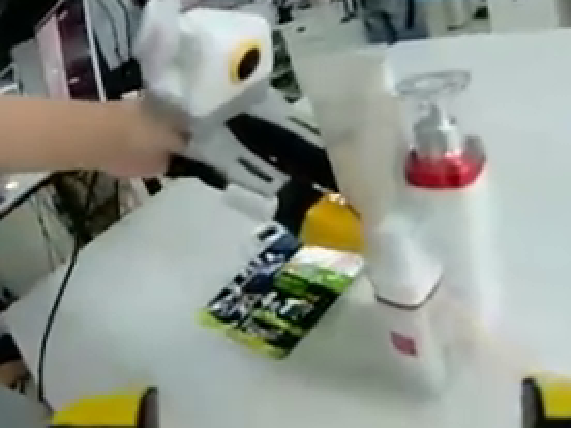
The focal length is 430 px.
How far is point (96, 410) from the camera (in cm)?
8.4
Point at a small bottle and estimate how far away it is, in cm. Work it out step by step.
Position in the image: (400, 267)
Edge pixels: (380, 312), (440, 298)
Span in the image = √((440 - 380)² + (312 - 298)²) = 62 px
Physical span ≈ 3.0 cm
Depth = focal length · physical span / span in the image = 430 · 3.0 / 62 = 20.8 cm
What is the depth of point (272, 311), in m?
0.34
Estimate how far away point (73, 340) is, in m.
0.37
